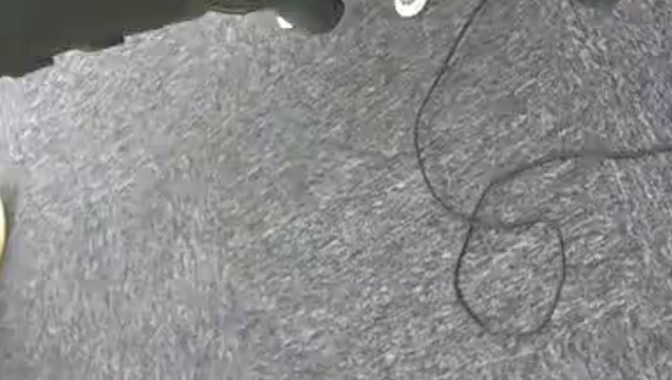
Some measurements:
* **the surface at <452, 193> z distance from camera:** 30 inches.
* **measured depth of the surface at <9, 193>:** 55 inches.
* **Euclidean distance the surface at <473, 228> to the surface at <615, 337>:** 7 inches.
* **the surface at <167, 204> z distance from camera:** 43 inches.
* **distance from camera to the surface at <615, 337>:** 24 inches.
